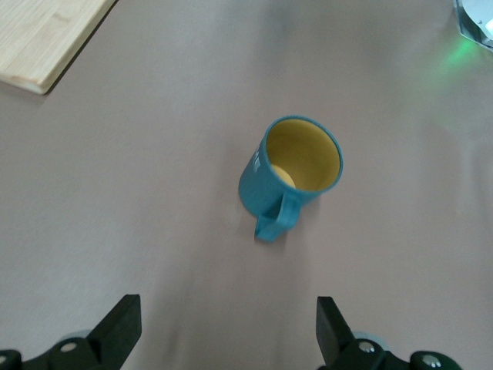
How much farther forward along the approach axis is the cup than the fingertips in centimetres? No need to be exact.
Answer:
17
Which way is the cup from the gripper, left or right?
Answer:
right
